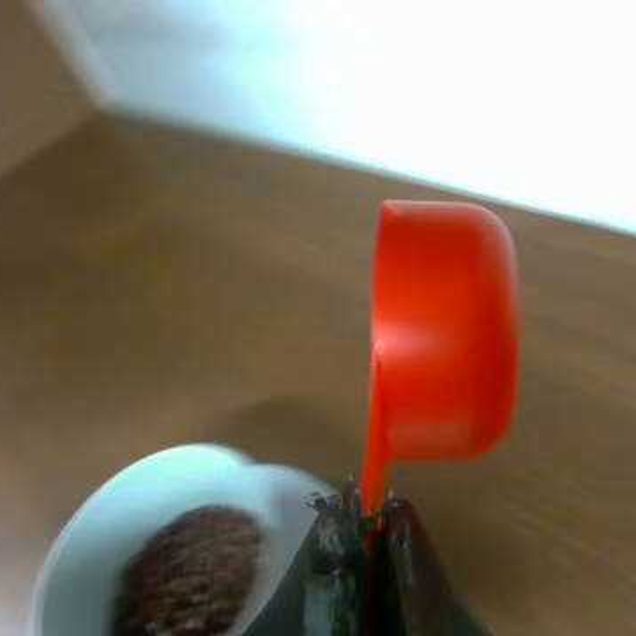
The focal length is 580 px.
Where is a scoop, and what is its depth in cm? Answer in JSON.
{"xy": [444, 288], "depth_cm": 10.4}
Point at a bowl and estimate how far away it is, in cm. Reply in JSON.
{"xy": [196, 476], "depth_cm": 30.9}
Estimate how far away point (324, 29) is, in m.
0.537
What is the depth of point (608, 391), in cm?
35.6
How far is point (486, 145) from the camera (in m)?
0.497
